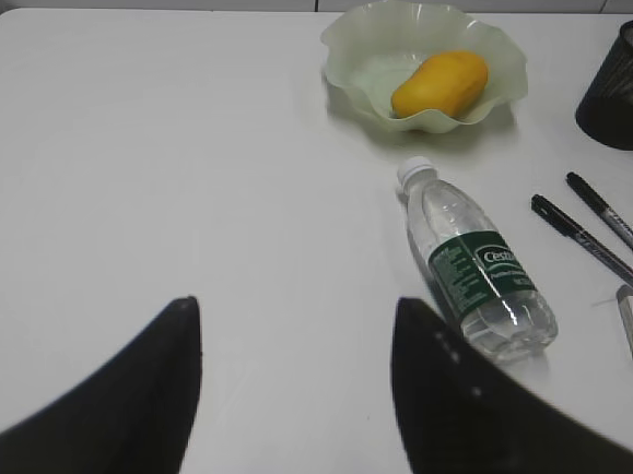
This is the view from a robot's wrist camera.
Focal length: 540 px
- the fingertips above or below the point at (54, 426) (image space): above
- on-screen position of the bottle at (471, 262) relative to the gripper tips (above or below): above
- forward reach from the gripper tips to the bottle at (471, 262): 9.2 in
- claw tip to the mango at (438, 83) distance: 17.6 in
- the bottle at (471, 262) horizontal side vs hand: right
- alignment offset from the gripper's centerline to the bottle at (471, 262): 5.0 in right, 4.1 in down
